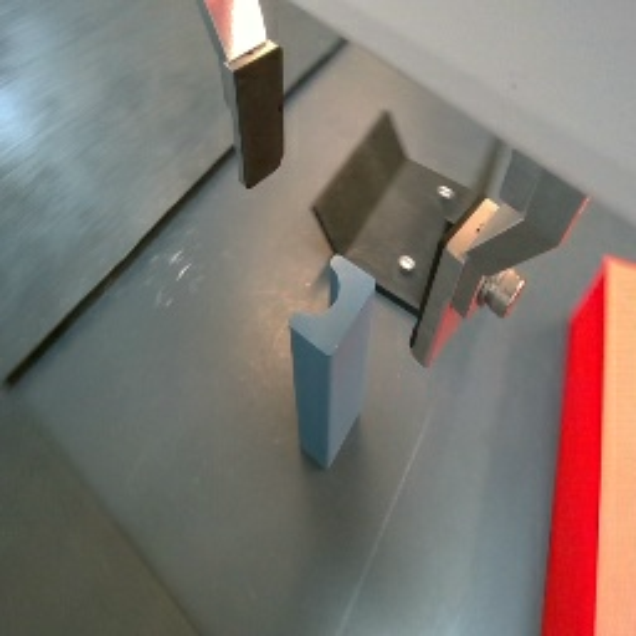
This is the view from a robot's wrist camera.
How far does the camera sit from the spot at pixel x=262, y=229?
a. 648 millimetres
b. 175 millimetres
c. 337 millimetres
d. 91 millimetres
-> c
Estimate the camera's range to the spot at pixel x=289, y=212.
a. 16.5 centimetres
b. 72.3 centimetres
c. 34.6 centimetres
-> c
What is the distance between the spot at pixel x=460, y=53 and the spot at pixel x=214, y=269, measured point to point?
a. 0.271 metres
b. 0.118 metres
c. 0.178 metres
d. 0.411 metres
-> a
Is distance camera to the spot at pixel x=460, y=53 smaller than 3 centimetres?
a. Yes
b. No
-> b
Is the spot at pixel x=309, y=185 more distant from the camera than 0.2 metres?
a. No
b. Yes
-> b
